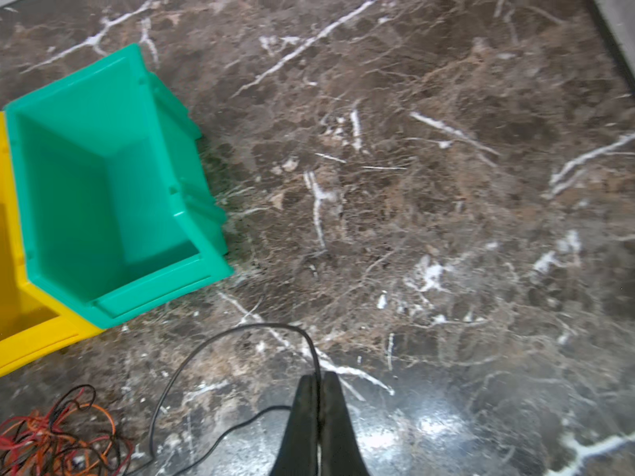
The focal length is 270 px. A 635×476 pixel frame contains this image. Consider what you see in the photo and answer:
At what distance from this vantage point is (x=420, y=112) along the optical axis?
249 mm

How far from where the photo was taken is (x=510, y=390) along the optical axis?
0.677 ft

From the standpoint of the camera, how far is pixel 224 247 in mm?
249

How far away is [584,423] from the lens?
0.197 meters

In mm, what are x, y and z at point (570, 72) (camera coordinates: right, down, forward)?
(228, -140, 236)

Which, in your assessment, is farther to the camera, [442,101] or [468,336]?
[442,101]

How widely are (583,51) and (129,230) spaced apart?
0.455 meters

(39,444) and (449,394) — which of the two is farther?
(39,444)

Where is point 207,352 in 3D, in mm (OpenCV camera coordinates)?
(-99, 97, 243)

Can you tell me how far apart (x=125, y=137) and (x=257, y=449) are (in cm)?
30.2

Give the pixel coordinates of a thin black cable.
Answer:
(187,363)

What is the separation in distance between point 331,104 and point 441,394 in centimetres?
26.0

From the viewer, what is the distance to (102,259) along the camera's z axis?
9.29 inches

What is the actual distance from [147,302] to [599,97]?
16.52 inches

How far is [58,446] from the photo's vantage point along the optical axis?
9.80 inches

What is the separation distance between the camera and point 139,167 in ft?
0.906

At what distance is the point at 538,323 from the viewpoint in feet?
0.690

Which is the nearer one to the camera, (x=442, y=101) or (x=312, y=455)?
(x=312, y=455)
